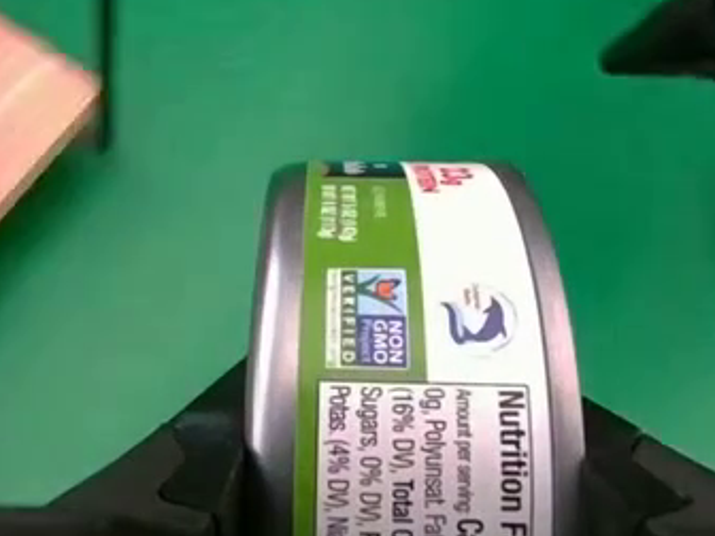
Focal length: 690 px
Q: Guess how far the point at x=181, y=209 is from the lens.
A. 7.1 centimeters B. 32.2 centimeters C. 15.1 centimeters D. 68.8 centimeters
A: B. 32.2 centimeters
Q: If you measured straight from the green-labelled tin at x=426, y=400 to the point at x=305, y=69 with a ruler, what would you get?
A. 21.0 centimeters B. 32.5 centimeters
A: B. 32.5 centimeters
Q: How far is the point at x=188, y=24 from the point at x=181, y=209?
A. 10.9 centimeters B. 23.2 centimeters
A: A. 10.9 centimeters
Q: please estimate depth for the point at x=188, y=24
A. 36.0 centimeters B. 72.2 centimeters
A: A. 36.0 centimeters
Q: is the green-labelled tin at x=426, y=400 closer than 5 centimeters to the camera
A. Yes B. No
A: B. No
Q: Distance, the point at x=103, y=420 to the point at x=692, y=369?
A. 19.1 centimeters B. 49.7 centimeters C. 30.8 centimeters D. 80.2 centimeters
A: C. 30.8 centimeters
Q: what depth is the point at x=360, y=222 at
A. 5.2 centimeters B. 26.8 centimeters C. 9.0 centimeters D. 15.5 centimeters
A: C. 9.0 centimeters
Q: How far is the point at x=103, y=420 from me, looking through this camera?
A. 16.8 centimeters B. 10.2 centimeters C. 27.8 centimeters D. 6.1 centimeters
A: C. 27.8 centimeters
